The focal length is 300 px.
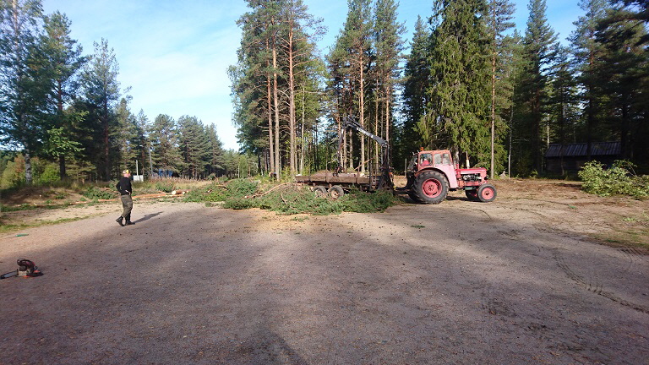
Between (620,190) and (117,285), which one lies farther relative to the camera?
(620,190)

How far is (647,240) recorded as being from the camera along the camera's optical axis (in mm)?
6980

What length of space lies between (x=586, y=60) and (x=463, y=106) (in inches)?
683

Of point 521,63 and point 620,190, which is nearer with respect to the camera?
point 620,190

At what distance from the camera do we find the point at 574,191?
18.6 m

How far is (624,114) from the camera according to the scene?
29266 millimetres

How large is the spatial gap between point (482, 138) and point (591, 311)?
2688 centimetres

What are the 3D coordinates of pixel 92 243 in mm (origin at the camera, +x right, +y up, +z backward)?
(-6199, -1637, -8062)

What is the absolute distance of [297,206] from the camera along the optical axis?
1309 centimetres

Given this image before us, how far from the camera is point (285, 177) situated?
26875mm

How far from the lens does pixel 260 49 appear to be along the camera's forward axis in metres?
25.6

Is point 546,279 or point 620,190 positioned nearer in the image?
point 546,279

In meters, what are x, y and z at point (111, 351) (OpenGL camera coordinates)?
(-2.11, -1.68, -3.00)

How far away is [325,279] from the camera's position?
5012mm

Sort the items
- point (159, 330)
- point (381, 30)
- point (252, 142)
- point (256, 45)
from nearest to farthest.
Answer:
point (159, 330) < point (256, 45) < point (381, 30) < point (252, 142)

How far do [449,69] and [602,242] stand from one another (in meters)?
23.8

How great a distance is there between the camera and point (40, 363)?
111 inches

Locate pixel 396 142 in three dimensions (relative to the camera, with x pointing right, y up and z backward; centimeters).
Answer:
(1158, 644, -4838)

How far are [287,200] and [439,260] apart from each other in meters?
8.71

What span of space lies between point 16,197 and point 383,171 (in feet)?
73.5

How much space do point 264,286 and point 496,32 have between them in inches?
1377

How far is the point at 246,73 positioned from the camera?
2802cm

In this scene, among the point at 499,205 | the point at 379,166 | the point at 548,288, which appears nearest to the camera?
the point at 548,288
